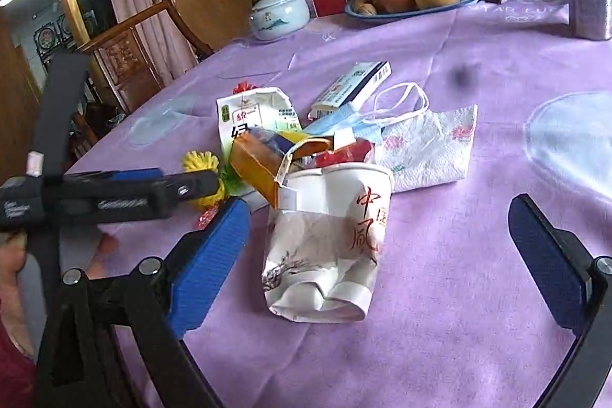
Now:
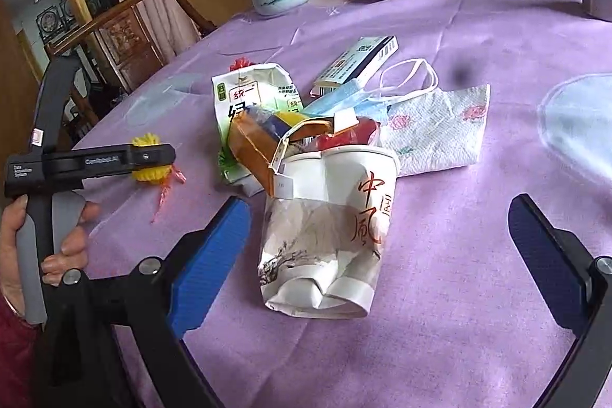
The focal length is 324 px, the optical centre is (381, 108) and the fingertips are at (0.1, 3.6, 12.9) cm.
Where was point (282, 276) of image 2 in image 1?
[286, 282]
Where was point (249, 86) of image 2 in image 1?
[251, 108]
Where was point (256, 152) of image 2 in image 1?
[260, 167]
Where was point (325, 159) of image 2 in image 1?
[325, 175]
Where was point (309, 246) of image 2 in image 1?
[310, 255]
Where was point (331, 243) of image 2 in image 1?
[331, 252]
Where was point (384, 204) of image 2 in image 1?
[380, 216]
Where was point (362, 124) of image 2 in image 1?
[359, 143]
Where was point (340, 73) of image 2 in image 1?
[336, 97]
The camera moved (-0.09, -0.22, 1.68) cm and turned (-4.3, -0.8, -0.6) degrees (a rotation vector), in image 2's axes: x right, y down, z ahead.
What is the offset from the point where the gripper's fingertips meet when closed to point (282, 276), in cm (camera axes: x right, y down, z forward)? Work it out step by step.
Same point in image 1: (286, 282)
Lens distortion: too large to triangulate
Depth ≈ 13.7 cm
Right of the camera ≈ -4.8 cm
Down from the camera ≈ 8.2 cm
From the fingertips = (right, down, depth) − fingertips = (-4.8, 8.2, 13.7) − (0.1, 3.6, 12.9) = (-4.9, 4.6, 0.8) cm
Between the fingers? no
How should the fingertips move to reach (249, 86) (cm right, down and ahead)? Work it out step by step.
Same point in image 1: (251, 108)
Lens distortion: small
Corrected for the turn = (251, 108) rotated by (4.3, 0.8, 0.6) degrees = (256, 82)
Parallax in x = 256 − 249 = 7 px, too small to triangulate
Depth ≈ 24.4 cm
Right of the camera ≈ -10.6 cm
Down from the camera ≈ -1.8 cm
From the fingertips = (right, down, depth) − fingertips = (-10.6, -1.8, 24.4) − (0.1, 3.6, 12.9) = (-10.7, -5.4, 11.5) cm
Between the fingers? no
